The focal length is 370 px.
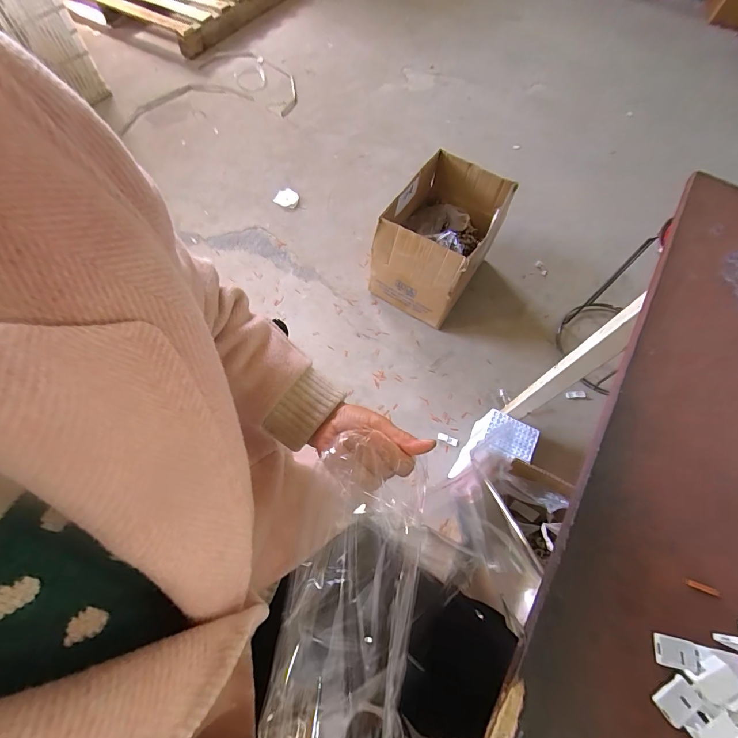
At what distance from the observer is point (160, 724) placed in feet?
0.494

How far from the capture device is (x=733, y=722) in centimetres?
24.9

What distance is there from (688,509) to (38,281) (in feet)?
1.565

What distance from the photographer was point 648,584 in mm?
298

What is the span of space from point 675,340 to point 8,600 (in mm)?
543

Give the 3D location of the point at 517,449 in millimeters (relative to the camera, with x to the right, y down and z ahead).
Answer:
(364, 197, 920)

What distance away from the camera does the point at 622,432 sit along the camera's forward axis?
13.76 inches

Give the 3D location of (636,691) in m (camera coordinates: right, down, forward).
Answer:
(0.191, 0.230, 0.267)

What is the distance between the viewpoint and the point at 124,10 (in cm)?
172.6

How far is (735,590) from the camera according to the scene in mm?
295

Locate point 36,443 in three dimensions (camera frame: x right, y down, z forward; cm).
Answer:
(-10.6, 2.4, 12.0)

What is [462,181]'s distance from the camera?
1.164 metres

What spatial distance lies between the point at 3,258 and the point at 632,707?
450mm

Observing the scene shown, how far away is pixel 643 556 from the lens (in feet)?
1.007

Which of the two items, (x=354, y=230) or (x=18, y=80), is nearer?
(x=18, y=80)

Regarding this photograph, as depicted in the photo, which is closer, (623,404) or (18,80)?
(18,80)

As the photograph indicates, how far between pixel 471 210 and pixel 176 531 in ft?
4.200

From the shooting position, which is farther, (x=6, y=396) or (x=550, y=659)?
(x=550, y=659)

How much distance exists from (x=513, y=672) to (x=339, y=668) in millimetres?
127

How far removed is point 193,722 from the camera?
15.9 cm

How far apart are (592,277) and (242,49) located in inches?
74.50

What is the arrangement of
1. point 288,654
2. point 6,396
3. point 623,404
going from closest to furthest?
point 6,396, point 288,654, point 623,404

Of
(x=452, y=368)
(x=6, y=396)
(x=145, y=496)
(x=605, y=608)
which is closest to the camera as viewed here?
(x=6, y=396)
